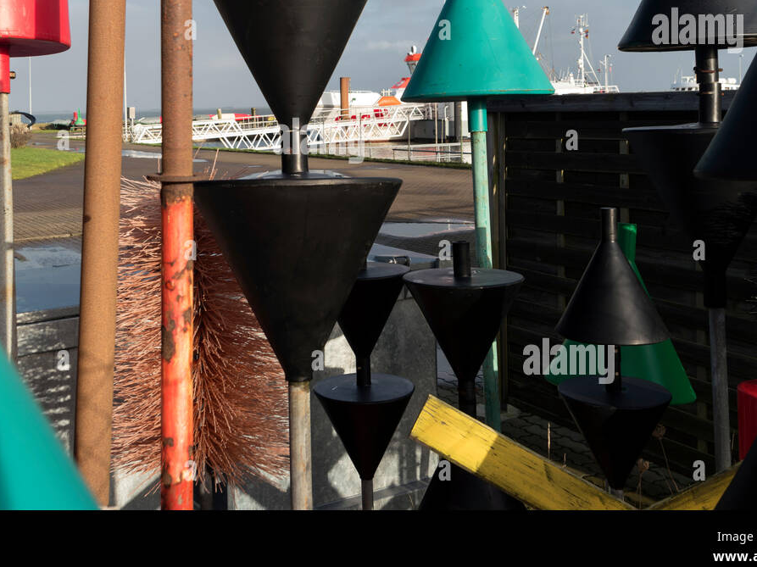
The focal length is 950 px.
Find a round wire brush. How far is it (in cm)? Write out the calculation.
Position in the image: (216, 358)
Edge pixels: (126, 179), (238, 483)
Size in pixels = √((238 − 126)² + (483 − 179)²) = 324 px
Physical size ≈ 116.0 cm
Depth = focal length × physical size ÷ size in pixels = 950 × 116.0 ÷ 324 = 340.1 cm
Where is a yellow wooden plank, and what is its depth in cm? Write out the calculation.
Position in the image: (505, 461)
Edge pixels: (417, 419), (633, 508)
Size in pixels = √((633 − 417)² + (508 − 419)²) = 234 px
Physical size ≈ 75.5 cm
Depth = focal length × physical size ÷ size in pixels = 950 × 75.5 ÷ 234 = 306.5 cm
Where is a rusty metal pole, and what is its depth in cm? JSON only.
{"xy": [178, 207], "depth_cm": 258.9}
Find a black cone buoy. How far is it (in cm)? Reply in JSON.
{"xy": [293, 61], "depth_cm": 254.5}
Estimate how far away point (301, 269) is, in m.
2.481
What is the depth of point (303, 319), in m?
2.554
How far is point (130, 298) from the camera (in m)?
3.270
